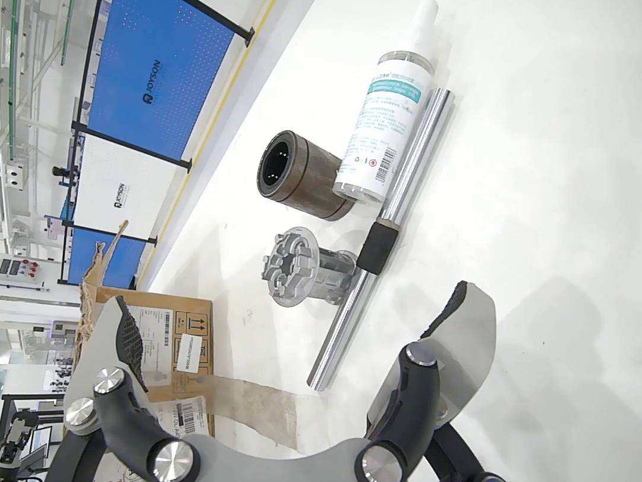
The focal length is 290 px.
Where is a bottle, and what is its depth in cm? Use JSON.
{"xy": [397, 92], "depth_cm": 17.7}
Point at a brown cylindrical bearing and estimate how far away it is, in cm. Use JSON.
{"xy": [296, 173], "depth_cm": 20.1}
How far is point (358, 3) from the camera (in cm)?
27.2
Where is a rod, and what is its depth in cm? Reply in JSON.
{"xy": [413, 166], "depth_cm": 18.5}
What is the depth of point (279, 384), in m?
0.284
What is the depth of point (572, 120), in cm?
13.0
